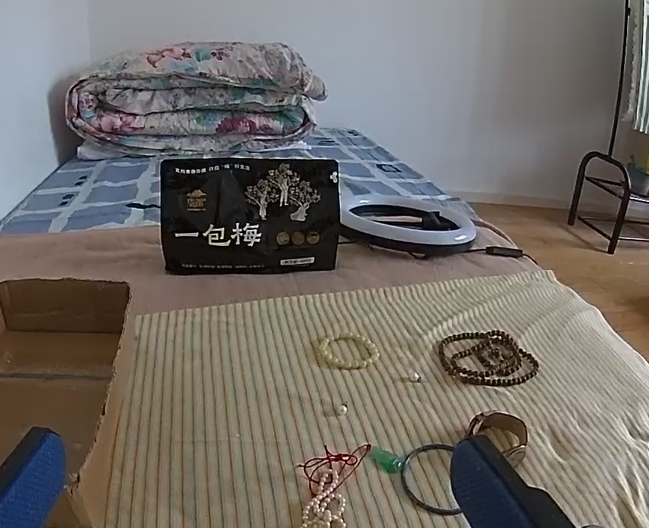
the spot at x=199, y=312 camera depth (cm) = 52
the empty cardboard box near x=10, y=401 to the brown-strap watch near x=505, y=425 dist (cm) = 45
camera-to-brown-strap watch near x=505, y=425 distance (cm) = 39
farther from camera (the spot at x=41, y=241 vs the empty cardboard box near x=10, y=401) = spot at x=41, y=241
